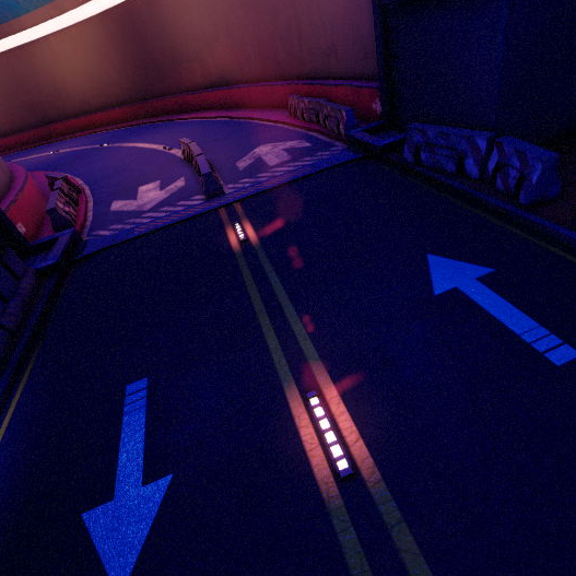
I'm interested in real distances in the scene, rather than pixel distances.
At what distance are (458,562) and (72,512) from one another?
435 cm

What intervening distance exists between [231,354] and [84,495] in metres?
2.58

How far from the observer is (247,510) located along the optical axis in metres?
3.78

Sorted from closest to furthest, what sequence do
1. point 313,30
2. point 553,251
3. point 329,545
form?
point 329,545
point 553,251
point 313,30

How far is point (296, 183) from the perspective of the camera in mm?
11045

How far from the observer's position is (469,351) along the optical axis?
4.60 m

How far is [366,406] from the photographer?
4374mm

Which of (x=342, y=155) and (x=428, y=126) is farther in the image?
(x=342, y=155)

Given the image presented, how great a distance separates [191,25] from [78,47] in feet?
47.0

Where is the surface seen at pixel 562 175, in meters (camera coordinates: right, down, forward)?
(5.71, -2.34, 7.07)

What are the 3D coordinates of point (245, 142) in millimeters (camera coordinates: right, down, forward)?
(-1979, -6877, 16830)

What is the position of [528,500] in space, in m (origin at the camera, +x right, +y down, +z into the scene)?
(2.27, 2.00, 3.16)

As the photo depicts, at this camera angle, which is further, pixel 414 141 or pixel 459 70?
pixel 414 141

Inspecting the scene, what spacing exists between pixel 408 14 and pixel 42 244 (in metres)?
12.5

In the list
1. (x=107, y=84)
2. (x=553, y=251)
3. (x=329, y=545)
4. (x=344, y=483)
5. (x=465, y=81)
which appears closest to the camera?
(x=329, y=545)

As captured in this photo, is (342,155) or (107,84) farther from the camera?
(107,84)

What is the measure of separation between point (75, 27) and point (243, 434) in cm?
3881

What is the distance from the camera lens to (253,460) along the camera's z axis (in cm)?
421

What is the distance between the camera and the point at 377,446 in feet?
12.9

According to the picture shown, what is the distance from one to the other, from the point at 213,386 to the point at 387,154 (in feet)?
28.2

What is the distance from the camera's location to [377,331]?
5306mm

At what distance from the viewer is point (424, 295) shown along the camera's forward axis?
565 cm

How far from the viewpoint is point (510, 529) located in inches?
119
